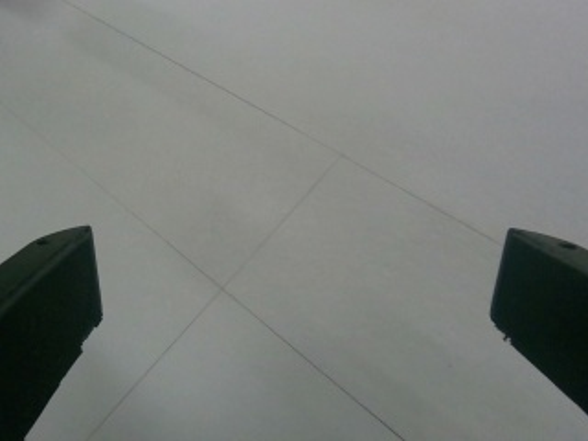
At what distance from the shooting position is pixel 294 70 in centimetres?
24.5

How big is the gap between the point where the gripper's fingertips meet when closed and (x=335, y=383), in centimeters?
8.1

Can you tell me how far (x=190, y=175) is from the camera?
0.702ft

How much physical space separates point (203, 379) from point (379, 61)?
202 mm

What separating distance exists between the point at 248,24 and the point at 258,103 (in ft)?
0.239

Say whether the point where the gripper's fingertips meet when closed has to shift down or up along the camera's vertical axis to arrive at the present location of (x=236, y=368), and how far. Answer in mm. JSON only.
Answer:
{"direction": "down", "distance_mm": 57}

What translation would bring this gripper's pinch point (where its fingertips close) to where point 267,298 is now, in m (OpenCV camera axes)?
(-0.011, 0.029, 0.069)

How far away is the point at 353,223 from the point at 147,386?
11.9cm

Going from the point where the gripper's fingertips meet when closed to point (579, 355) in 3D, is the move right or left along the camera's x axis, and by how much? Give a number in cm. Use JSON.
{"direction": "right", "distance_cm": 5.3}

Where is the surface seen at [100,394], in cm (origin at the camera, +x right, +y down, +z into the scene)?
(-8.4, 7.5, 16.5)

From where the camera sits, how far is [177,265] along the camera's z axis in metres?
0.191

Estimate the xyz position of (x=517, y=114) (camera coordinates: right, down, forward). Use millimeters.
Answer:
(117, -56, 221)

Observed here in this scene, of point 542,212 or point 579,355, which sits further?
point 542,212

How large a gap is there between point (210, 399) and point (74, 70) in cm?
23.1

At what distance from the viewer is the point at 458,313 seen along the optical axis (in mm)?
175

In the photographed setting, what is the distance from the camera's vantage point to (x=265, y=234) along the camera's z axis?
0.643 ft

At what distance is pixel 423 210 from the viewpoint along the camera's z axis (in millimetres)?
198

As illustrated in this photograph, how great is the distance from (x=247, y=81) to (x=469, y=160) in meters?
0.133

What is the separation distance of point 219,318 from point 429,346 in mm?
90

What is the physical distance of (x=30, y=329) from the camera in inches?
2.45

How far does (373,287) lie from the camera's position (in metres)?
0.182

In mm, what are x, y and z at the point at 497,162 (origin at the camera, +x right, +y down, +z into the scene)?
(100, -29, 208)

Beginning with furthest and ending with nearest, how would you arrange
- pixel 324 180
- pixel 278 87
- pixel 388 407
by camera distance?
pixel 278 87, pixel 324 180, pixel 388 407

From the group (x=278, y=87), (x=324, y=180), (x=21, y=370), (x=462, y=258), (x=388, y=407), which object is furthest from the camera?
(x=278, y=87)

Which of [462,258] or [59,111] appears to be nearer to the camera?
[462,258]

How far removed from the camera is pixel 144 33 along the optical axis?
271 millimetres

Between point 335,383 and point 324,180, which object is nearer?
point 335,383
